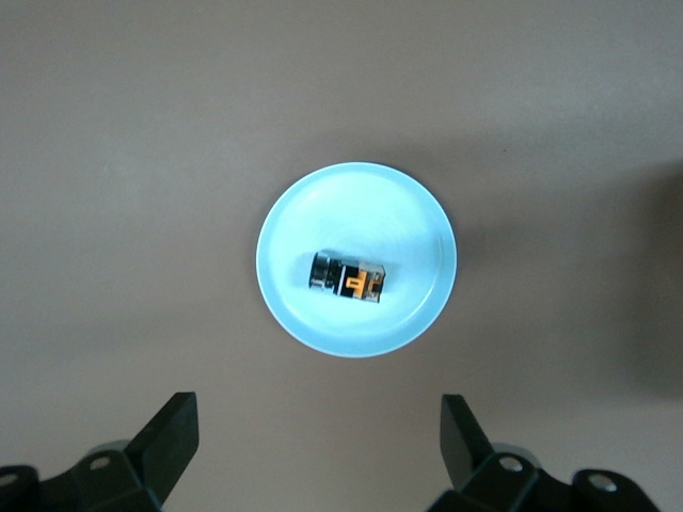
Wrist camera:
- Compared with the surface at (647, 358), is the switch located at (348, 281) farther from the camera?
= No.
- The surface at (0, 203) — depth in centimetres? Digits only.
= 38.8
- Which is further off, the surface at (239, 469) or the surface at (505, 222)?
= surface at (239, 469)
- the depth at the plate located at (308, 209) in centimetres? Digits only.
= 38.4
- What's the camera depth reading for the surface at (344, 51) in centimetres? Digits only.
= 36.0
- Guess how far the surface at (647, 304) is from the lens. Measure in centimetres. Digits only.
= 41.4
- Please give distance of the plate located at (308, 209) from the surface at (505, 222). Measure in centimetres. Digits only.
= 18.7
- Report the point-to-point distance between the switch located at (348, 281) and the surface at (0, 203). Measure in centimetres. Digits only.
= 33.7
